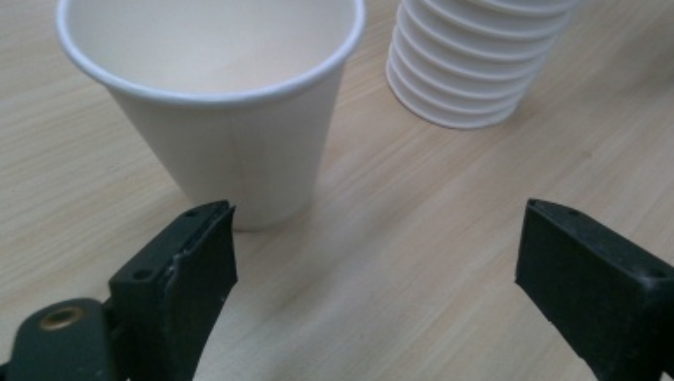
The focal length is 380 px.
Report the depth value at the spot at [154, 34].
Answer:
14.5 centimeters.
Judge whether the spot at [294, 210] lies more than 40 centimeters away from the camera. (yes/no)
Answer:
No
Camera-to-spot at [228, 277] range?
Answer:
Around 9.1 centimeters.
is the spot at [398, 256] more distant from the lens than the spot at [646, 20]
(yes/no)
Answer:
No
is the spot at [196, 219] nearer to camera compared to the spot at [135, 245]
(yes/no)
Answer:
Yes
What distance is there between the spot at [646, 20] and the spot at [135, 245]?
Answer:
Approximately 41.7 centimeters.
